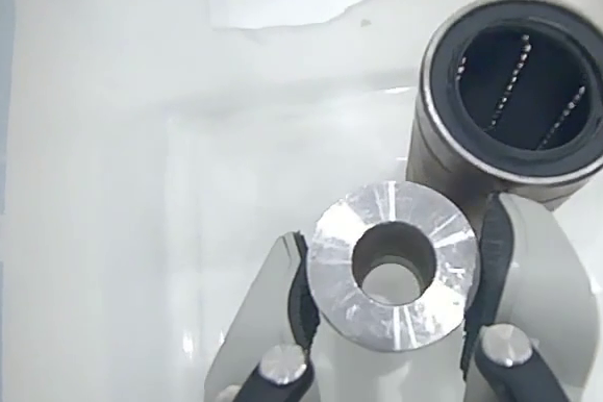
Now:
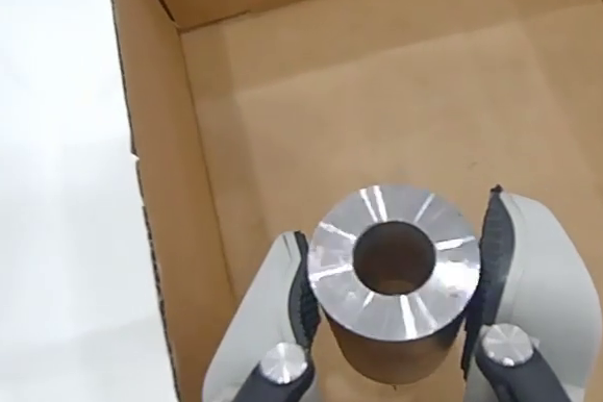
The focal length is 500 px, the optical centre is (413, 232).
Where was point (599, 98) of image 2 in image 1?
out of view
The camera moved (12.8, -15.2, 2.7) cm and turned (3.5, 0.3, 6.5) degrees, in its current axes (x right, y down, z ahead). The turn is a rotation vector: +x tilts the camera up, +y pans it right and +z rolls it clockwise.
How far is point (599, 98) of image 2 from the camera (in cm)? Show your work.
Same point in image 1: out of view, so can't triangulate
Depth by eye ≈ 22.2 cm
